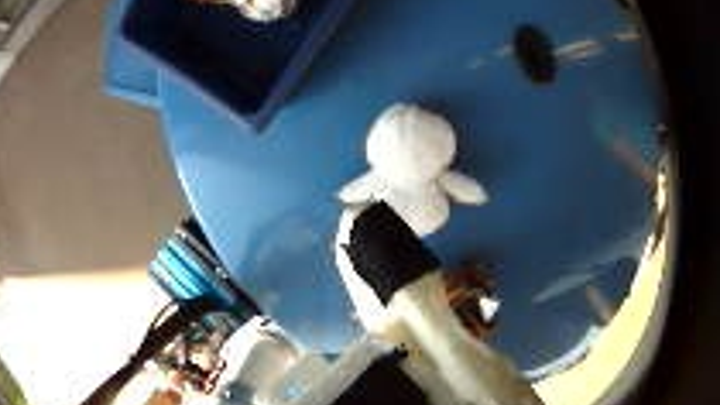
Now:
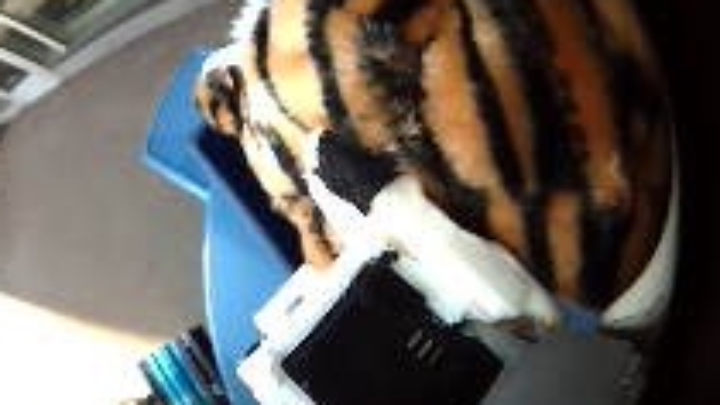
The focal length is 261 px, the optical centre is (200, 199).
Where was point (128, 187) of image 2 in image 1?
[109, 130]
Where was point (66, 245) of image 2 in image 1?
[71, 207]
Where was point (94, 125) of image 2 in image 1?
[59, 84]
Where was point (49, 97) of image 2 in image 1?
[9, 76]
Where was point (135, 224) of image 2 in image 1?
[126, 164]
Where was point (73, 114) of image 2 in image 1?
[37, 83]
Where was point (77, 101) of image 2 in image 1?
[35, 67]
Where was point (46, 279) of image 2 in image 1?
[63, 246]
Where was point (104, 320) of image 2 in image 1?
[126, 263]
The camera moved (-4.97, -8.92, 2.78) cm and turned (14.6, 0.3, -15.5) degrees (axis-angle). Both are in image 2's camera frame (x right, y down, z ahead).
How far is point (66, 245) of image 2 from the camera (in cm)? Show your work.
Same point in image 1: (71, 207)
Lens distortion: too large to triangulate
Depth by eye ~ 195.2 cm
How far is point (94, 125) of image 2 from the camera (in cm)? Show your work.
Same point in image 1: (59, 84)
Lens distortion: too large to triangulate
Depth by eye ~ 195.1 cm
